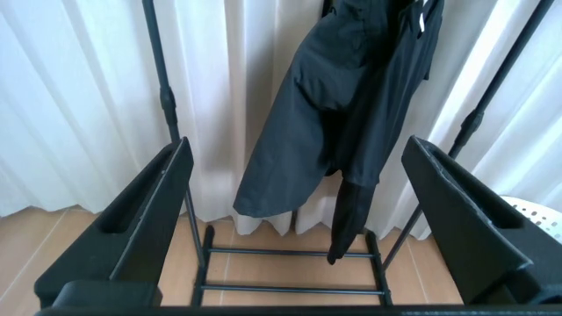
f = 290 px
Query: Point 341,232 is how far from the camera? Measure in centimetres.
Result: Approx. 80.4 cm
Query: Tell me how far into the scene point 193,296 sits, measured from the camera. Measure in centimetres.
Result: Approx. 112.6 cm
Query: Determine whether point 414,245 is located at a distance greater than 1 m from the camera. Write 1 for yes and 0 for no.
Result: 1
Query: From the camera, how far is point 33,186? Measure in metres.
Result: Approx. 1.191 m
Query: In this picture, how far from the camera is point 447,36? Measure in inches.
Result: Approx. 29.8 in
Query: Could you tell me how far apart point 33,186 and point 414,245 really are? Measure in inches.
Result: Approx. 67.5 in
